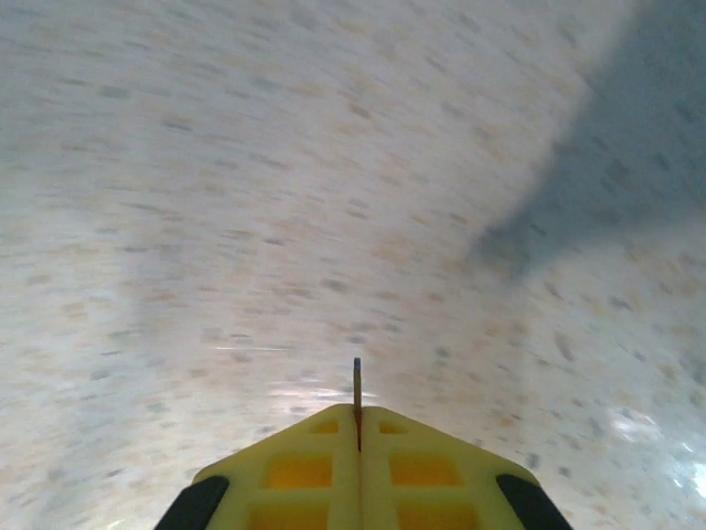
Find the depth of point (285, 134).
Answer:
11.3 cm, roughly.
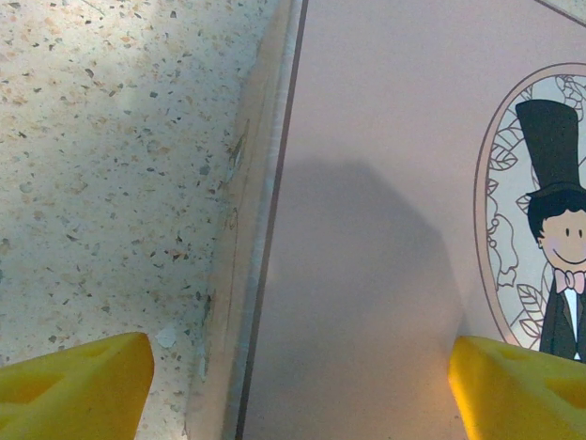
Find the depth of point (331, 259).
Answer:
8.8 cm, roughly.
